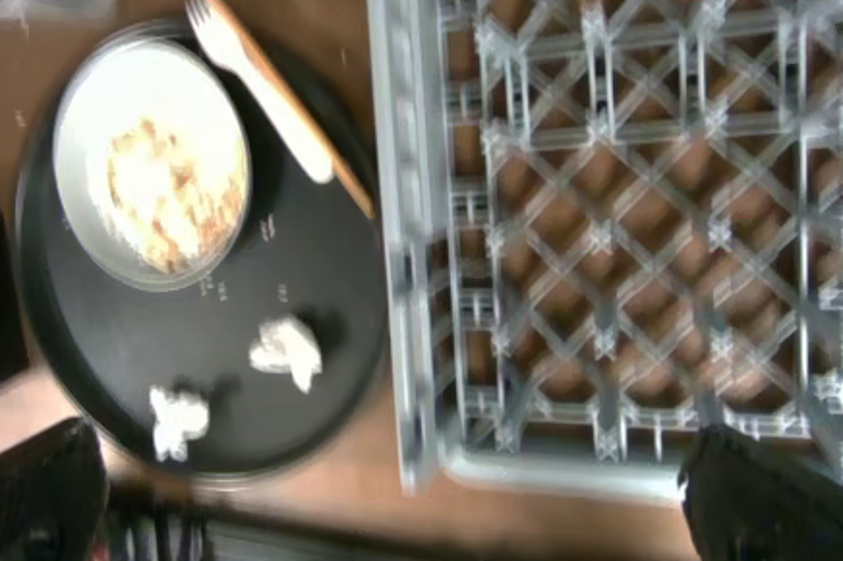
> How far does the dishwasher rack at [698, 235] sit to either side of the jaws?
right: 17.8 cm
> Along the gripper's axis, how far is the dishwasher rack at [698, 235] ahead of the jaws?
26.3 cm
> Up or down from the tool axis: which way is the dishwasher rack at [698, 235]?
down
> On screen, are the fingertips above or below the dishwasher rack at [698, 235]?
below
